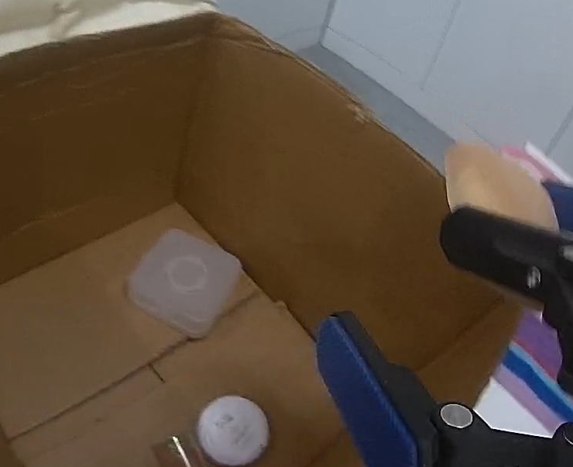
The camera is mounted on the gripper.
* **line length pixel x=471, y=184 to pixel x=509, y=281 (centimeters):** 4.2
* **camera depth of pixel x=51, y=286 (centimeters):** 37.6
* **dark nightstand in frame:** No
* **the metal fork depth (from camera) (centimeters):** Can't see any metal fork
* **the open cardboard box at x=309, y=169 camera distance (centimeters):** 35.0
